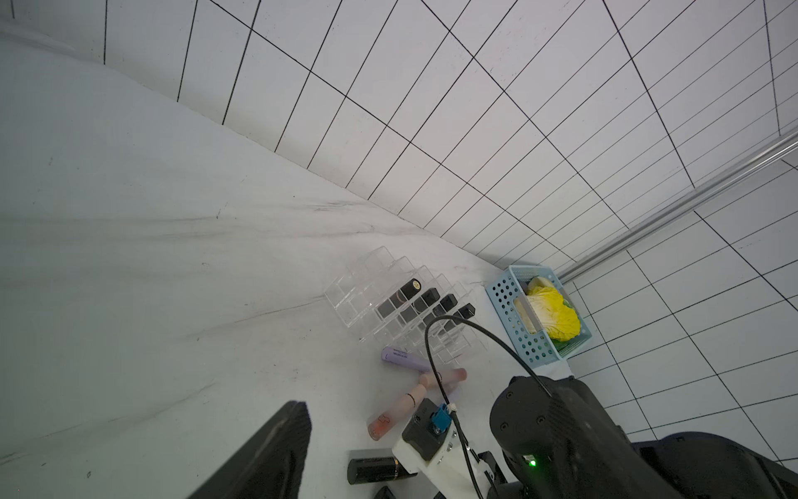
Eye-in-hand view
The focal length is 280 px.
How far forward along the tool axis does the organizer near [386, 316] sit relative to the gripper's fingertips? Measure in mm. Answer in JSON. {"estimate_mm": 253}
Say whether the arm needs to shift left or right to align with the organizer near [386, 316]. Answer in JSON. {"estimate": "left"}
